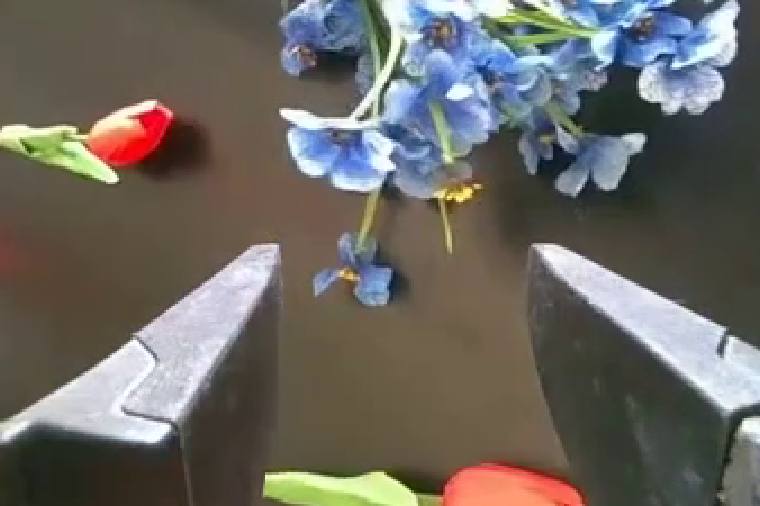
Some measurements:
The arm's lateral step to align the jaws with the blue blossom @ 360,273 is 0.7 centimeters left.
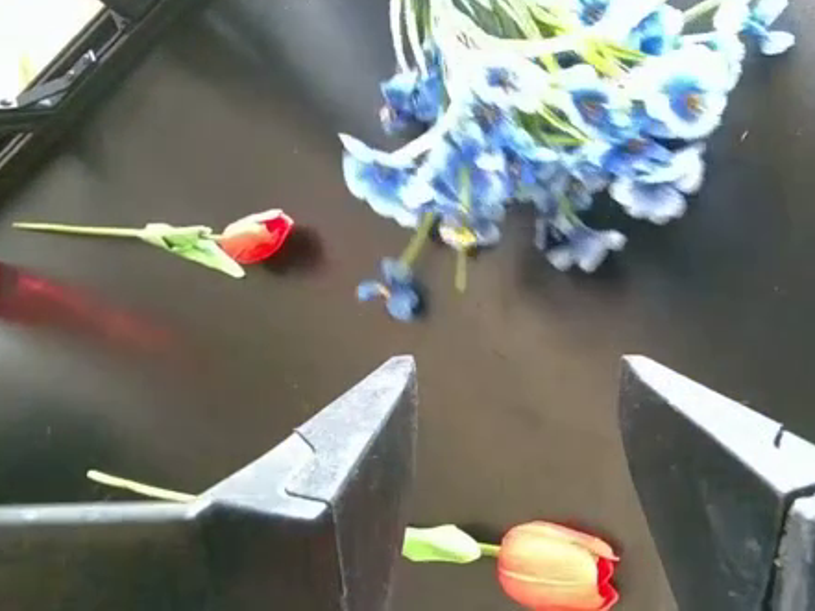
The arm's lateral step to align the jaws with the blue blossom @ 394,288 is 5.6 centimeters left.
